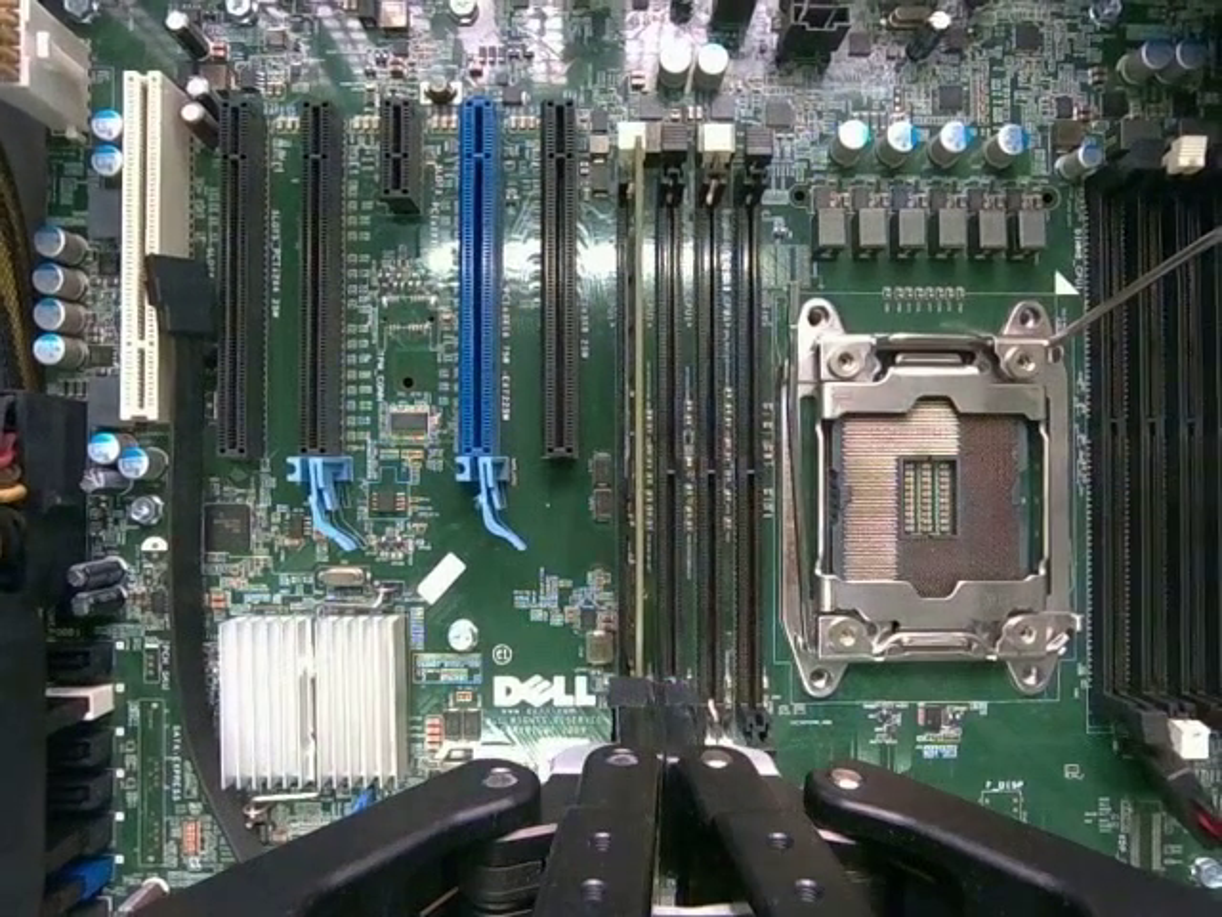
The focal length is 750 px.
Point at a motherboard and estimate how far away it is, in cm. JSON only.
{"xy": [613, 362], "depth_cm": 19.6}
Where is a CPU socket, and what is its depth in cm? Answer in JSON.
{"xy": [927, 505], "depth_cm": 19.5}
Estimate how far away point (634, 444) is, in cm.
19.5
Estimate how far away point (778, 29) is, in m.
0.198
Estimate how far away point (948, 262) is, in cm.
19.8
